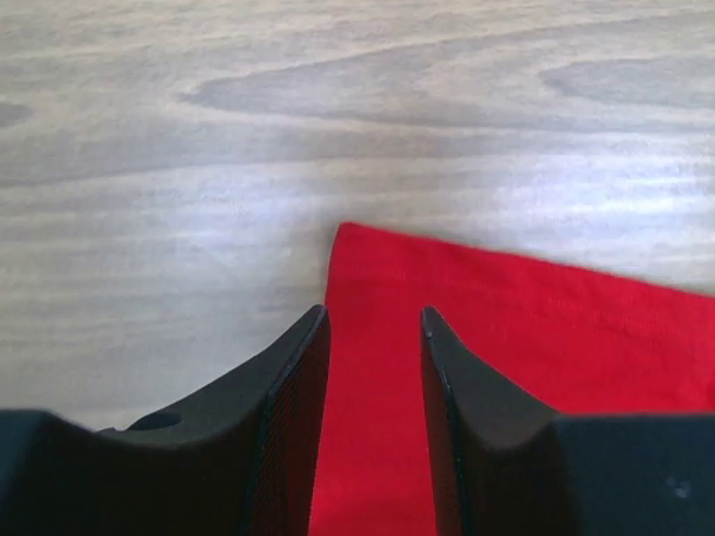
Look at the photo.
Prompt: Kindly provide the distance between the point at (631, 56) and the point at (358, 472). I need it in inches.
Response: Roughly 7.0 inches

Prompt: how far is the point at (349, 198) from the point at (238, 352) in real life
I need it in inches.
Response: Roughly 2.6 inches

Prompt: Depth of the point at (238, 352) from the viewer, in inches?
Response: Roughly 7.7 inches

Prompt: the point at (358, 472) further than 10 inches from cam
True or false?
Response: False

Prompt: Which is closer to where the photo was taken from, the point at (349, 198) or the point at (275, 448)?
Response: The point at (275, 448)

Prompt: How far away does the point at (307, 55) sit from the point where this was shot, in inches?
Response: Roughly 7.2 inches

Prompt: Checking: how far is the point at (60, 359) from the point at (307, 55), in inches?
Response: Roughly 5.3 inches

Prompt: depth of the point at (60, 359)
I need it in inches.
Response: Roughly 7.7 inches

